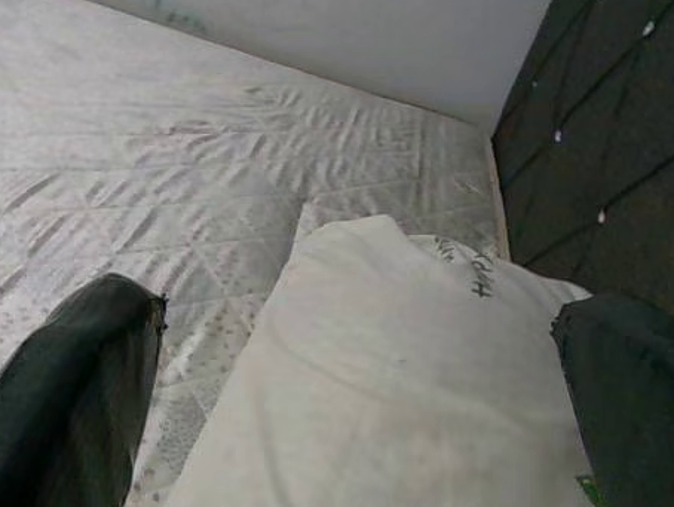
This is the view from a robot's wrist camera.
Is distance camera to the spot at pixel (67, 232) smaller than 40 centimetres? (Y/N)
=> N
Is distance camera to the spot at pixel (645, 88) smaller than 160 centimetres? (Y/N)
=> Y
Is distance camera to the spot at pixel (472, 201) smaller than 54 centimetres? (Y/N)
=> N
Is distance camera to the spot at pixel (264, 414) smaller than 24 centimetres? (Y/N)
=> N
Is distance camera to the spot at pixel (337, 246) smaller than 90 centimetres? (Y/N)
=> Y
Is distance camera to the spot at pixel (256, 191) smaller than 40 centimetres? (Y/N)
=> N
